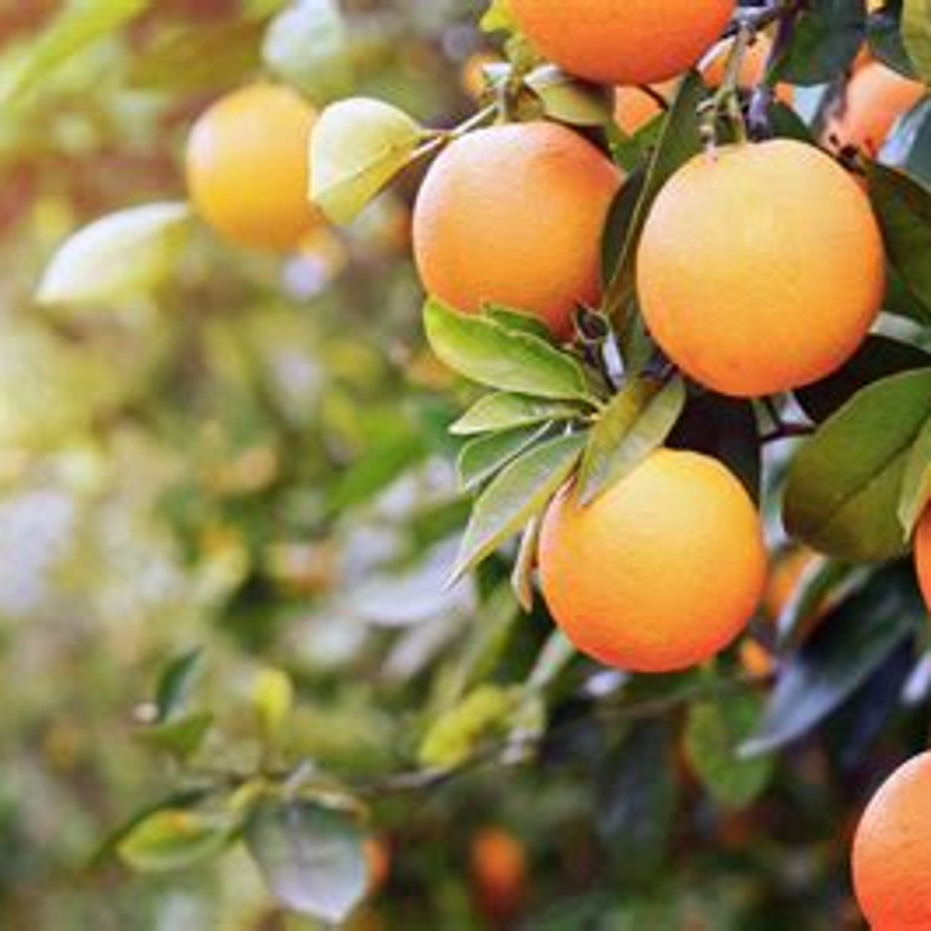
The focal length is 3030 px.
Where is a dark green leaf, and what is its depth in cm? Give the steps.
Position in the image: (862, 467)
Endpoints: (817, 547), (918, 369)
Size in pixels = √((918 - 817)² + (547 - 369)²) = 205 px
True size ≈ 6.3 cm
Depth = focal length · true size / size in pixels = 3030 · 6.3 / 205 = 93.1 cm
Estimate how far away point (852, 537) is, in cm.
94.3
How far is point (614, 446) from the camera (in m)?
0.921
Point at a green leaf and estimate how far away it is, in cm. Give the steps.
Position in the image: (645, 194)
Endpoints: (600, 309), (698, 75)
Size in pixels = √((698 - 600)² + (309 - 75)²) = 254 px
True size ≈ 7.7 cm
Depth = focal length · true size / size in pixels = 3030 · 7.7 / 254 = 91.9 cm
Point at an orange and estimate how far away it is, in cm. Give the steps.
Position in the image: (761, 267)
Endpoints: (719, 390), (803, 145)
Size in pixels = √((803 - 719)² + (390 - 145)²) = 259 px
True size ≈ 7.5 cm
Depth = focal length · true size / size in pixels = 3030 · 7.5 / 259 = 87.7 cm
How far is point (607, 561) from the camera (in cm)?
90.7
